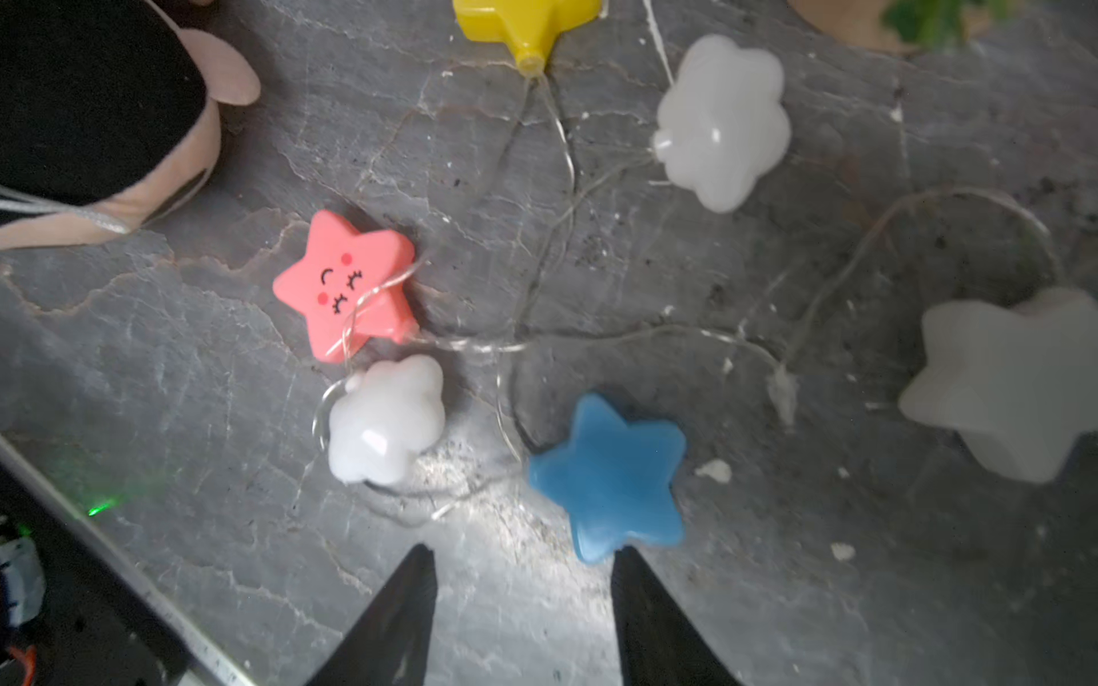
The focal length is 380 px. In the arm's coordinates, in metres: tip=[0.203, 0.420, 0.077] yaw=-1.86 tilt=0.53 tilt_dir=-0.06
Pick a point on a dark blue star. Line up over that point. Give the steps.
Dark blue star: at (612, 482)
Going straight down, the gripper lands at: (549, 496)
Error right in the image: about 0.023 m
Error up in the image: about 0.006 m
Image right, in the arm's axes = (cos(yaw), sin(yaw)) = (cos(-1.86), sin(-1.86)) = (-0.285, -0.958)
Image up, in the arm's axes = (-sin(yaw), cos(yaw)) = (0.958, -0.285)
Move = error right * image right + error up * image up = 0.023 * (-0.285, -0.958) + 0.006 * (0.958, -0.285) = (-0.001, -0.024) m
New position = tip + move = (0.203, 0.420) + (-0.001, -0.024) = (0.202, 0.396) m
Distance to move = sqrt((-0.001)^2 + (-0.024)^2) = 0.024 m
Already lined up (within 0.02 m)? 0.024 >= 0.02, so no
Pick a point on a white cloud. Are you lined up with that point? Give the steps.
White cloud: at (385, 419)
Going straight down, the gripper lands at: (549, 496)
Error right in the image: about -0.059 m
Error up in the image: about 0.026 m
Image right, in the arm's axes = (cos(yaw), sin(yaw)) = (cos(-1.86), sin(-1.86)) = (-0.285, -0.958)
Image up, in the arm's axes = (-sin(yaw), cos(yaw)) = (0.958, -0.285)
Move = error right * image right + error up * image up = -0.059 * (-0.285, -0.958) + 0.026 * (0.958, -0.285) = (0.042, 0.049) m
New position = tip + move = (0.203, 0.420) + (0.042, 0.049) = (0.245, 0.469) m
Distance to move = sqrt(0.042^2 + 0.049^2) = 0.065 m
Lined up (within 0.02 m)? 0.065 >= 0.02, so no
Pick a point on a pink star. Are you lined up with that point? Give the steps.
Pink star: at (348, 286)
Going straight down, the gripper lands at: (549, 496)
Error right in the image: about -0.080 m
Error up in the image: about 0.074 m
Image right, in the arm's axes = (cos(yaw), sin(yaw)) = (cos(-1.86), sin(-1.86)) = (-0.285, -0.958)
Image up, in the arm's axes = (-sin(yaw), cos(yaw)) = (0.958, -0.285)
Move = error right * image right + error up * image up = -0.080 * (-0.285, -0.958) + 0.074 * (0.958, -0.285) = (0.094, 0.056) m
New position = tip + move = (0.203, 0.420) + (0.094, 0.056) = (0.297, 0.476) m
Distance to move = sqrt(0.094^2 + 0.056^2) = 0.109 m
Lined up (within 0.02 m)? 0.109 >= 0.02, so no
